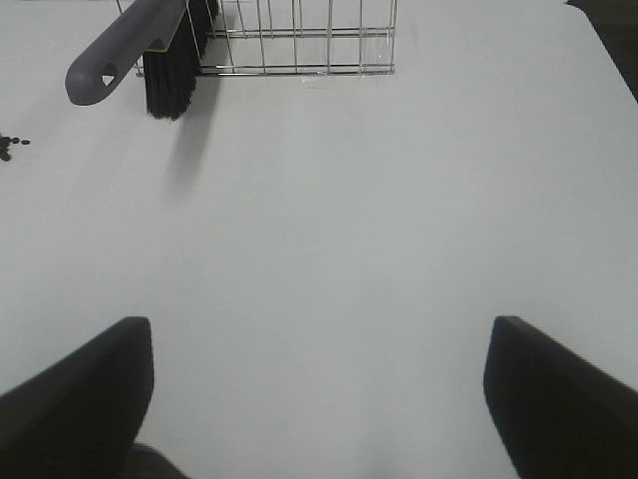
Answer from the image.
What's the distance to the brush near x=131, y=44 from the camera position?
A) 29 centimetres
B) 41 centimetres
B
How far do you reckon the surface at x=574, y=425 is from the brush near x=131, y=44?
A) 42 centimetres
B) 20 centimetres
C) 86 centimetres
A
Can you tell how far the surface at x=219, y=232 is from the camera?
A) 64 centimetres
B) 44 centimetres
B
Which object lies further away from the lens, the surface at x=360, y=136 or the surface at x=41, y=241?
A) the surface at x=41, y=241
B) the surface at x=360, y=136
B
